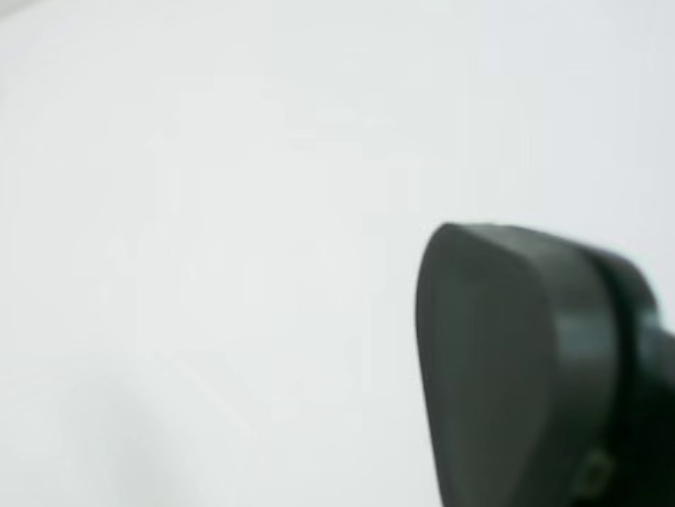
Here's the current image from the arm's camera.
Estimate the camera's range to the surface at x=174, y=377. 30.5 centimetres, roughly.
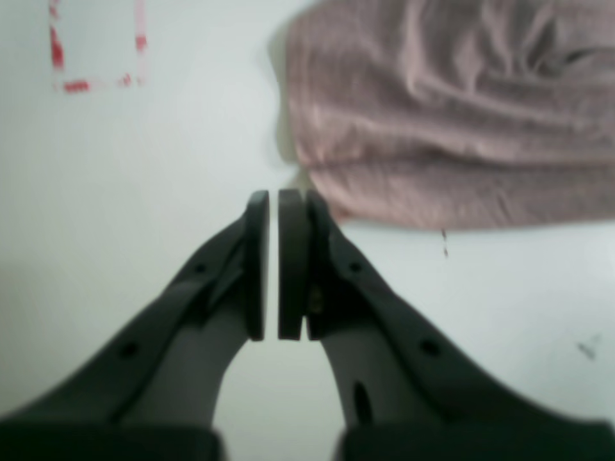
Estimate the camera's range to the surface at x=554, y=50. 26.8 centimetres, roughly.
